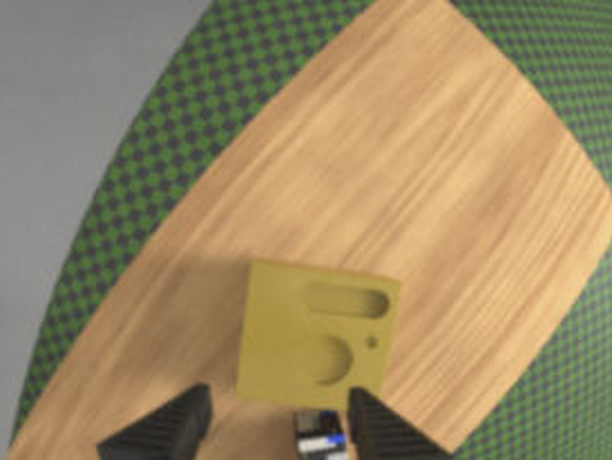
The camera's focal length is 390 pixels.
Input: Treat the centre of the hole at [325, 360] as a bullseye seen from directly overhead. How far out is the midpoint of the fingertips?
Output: 3 centimetres
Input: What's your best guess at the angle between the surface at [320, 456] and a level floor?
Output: 0 deg
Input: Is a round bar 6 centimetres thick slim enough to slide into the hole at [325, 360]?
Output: no
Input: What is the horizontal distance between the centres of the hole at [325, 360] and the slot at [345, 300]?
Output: 3 centimetres
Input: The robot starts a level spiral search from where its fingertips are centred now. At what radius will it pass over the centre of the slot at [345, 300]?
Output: 5 centimetres
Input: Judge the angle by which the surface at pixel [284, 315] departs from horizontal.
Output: 0 deg
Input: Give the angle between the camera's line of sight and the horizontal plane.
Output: 85 deg
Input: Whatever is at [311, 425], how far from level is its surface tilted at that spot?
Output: 90 deg
